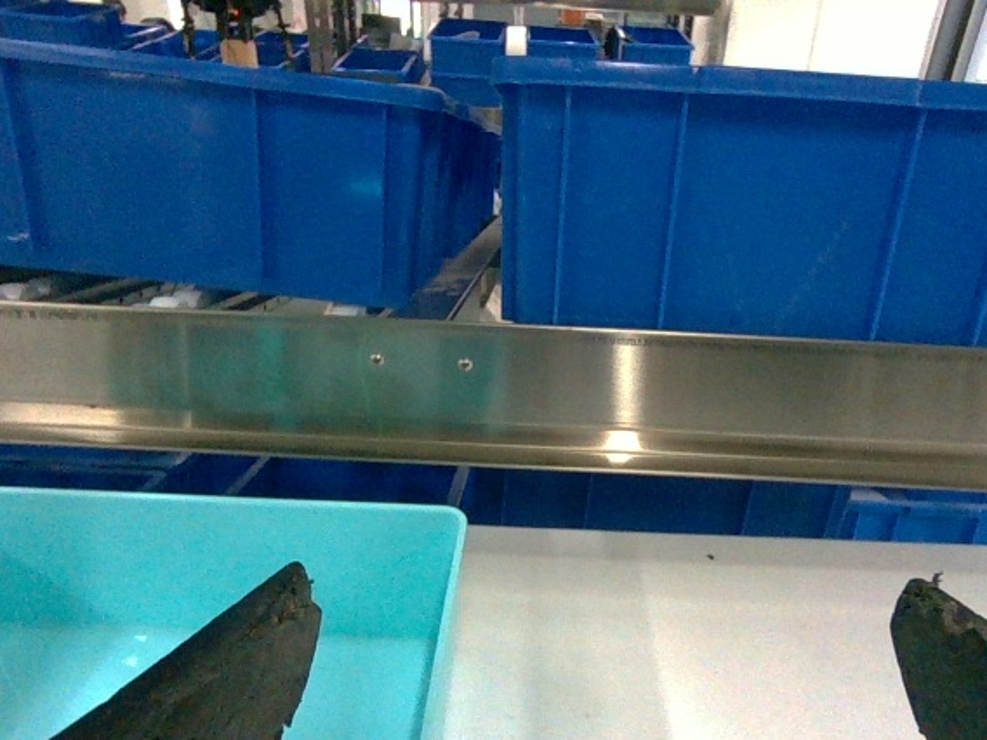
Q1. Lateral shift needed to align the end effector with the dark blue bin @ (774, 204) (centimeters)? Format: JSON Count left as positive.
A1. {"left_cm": -12.3}

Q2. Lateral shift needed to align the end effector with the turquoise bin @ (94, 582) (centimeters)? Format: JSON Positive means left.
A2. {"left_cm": 28.2}

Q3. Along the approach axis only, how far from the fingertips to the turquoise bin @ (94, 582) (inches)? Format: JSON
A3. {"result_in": 9.2}

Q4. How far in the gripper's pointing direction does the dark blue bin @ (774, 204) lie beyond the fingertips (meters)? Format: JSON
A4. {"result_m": 0.348}

